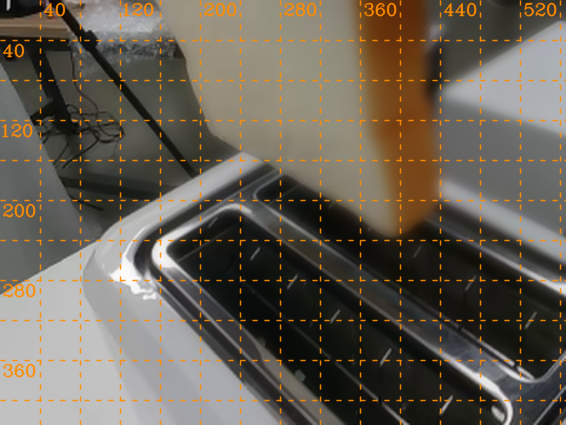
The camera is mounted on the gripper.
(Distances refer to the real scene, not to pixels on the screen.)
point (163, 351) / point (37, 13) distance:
1.4 metres
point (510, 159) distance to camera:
1.3 metres
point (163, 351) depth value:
0.2 metres
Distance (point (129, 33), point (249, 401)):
1.2 metres
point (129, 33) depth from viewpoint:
1.2 metres
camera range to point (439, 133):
1.4 metres
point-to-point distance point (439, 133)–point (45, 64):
1.6 metres
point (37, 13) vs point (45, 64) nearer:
point (37, 13)
